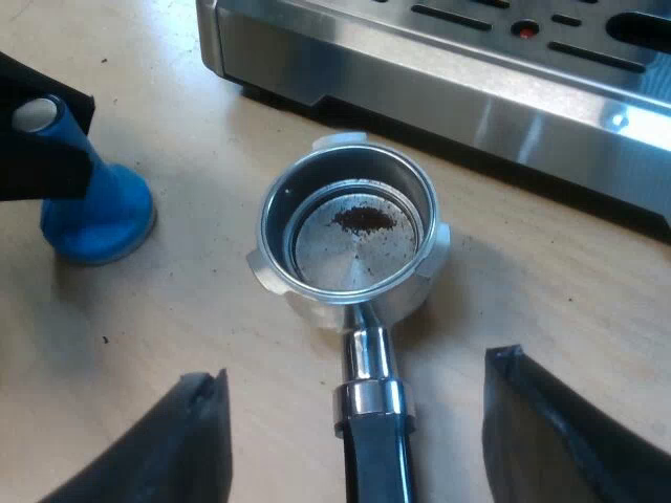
How far away does the bench at 189,313 sit from the point where this was shot?
Answer:
0.270 m.
How far away does point 527,201 sit from the point where this was shot?
Answer:
0.274 m.
How far away does point 463,85 sit from the point where this was shot?
Answer:
0.247 m.
How far away does the holder at 271,214 sit from the point where this was shot?
Answer:
0.209 m.
